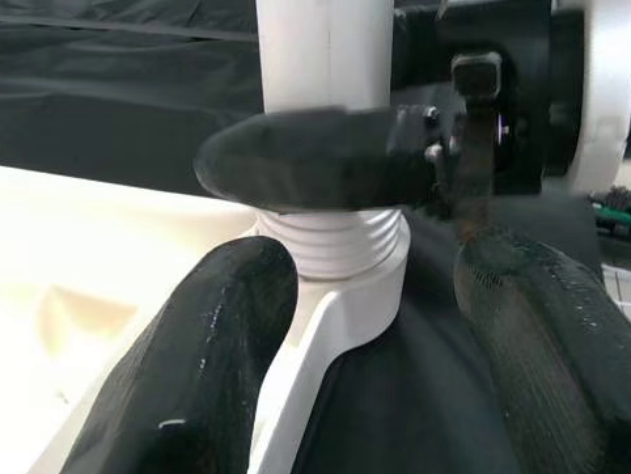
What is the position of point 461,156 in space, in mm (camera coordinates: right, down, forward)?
(35, -19, 126)

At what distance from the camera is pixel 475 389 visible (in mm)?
183

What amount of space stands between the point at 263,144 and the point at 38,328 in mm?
119

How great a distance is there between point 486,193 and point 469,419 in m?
0.09

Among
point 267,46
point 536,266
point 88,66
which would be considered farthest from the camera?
point 88,66

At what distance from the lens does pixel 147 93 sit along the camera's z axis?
1.144ft

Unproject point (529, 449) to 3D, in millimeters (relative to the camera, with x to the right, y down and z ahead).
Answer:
(28, 28, 70)

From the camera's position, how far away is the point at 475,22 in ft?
0.42

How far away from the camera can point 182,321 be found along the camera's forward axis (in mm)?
68

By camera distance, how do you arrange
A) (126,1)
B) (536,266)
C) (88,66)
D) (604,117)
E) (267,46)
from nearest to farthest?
(536,266) < (604,117) < (267,46) < (88,66) < (126,1)

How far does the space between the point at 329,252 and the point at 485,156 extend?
7.3 cm

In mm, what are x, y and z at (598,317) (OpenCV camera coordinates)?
(34, 10, 64)

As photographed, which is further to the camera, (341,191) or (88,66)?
(88,66)

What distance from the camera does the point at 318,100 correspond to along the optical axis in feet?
0.51

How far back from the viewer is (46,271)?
213 millimetres

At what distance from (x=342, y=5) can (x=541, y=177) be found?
0.07m

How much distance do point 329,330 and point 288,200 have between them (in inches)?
2.49

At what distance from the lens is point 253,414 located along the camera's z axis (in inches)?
2.98

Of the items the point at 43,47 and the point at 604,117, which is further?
the point at 43,47

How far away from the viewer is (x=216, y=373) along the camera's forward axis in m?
0.06

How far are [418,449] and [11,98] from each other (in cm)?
32.4

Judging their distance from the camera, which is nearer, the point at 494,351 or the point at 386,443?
the point at 494,351

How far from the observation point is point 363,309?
0.19 meters
